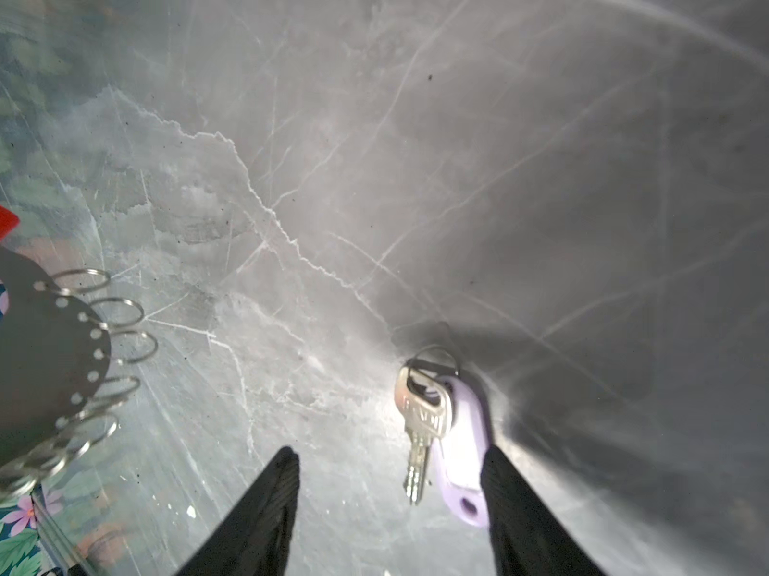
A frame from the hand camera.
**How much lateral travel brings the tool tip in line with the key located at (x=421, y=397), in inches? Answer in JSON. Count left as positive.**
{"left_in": -0.5}

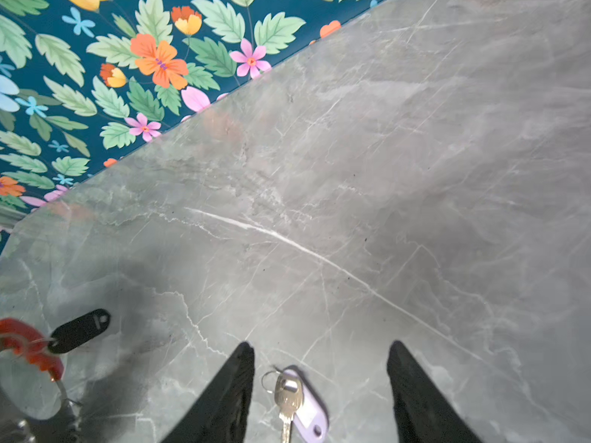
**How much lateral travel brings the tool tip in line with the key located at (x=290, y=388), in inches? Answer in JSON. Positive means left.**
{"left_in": 0.8}

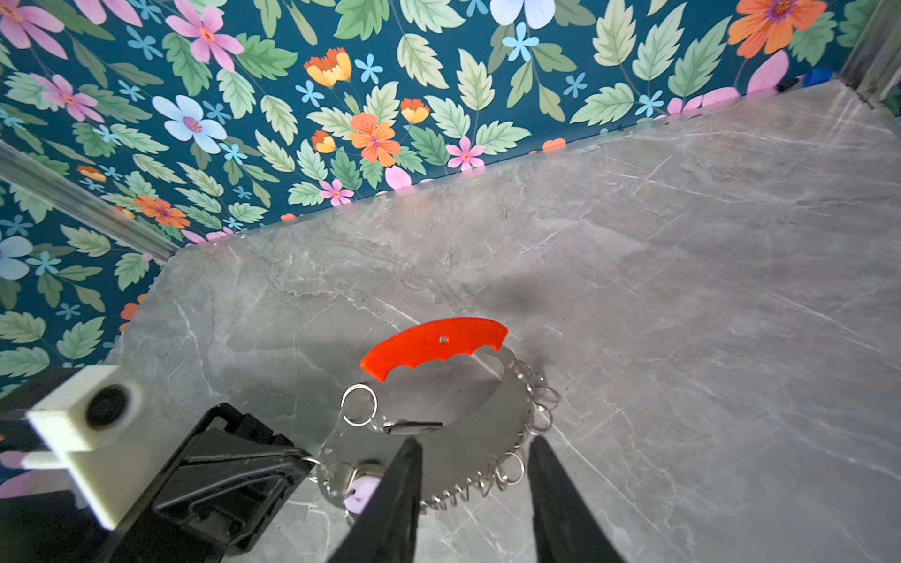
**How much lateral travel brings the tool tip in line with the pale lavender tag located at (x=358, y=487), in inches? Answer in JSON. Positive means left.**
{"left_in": 2.6}

